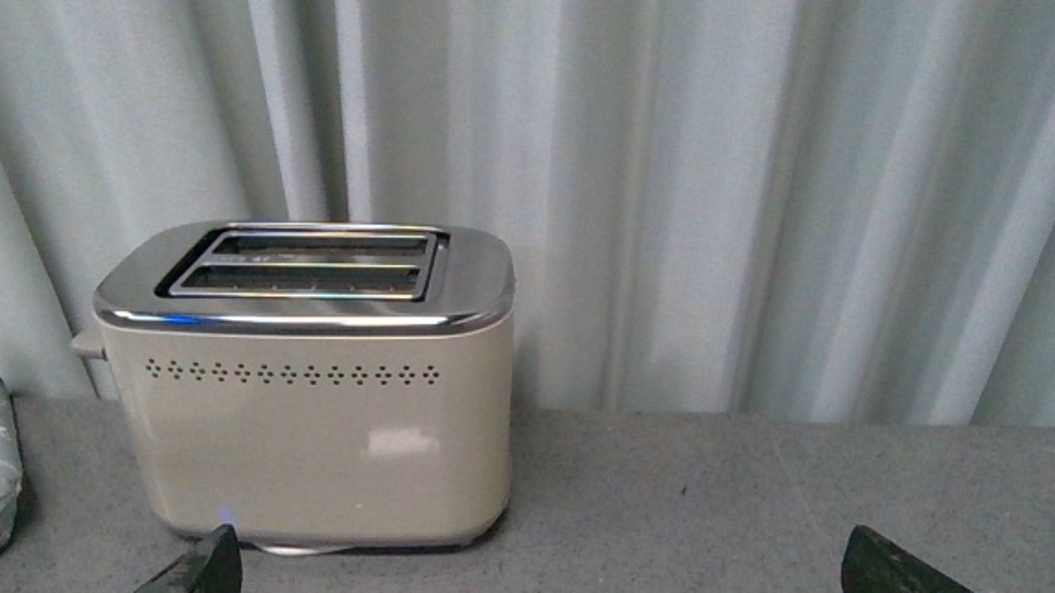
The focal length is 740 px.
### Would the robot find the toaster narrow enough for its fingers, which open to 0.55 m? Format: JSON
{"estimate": true}

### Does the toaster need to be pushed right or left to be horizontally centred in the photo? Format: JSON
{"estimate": "right"}

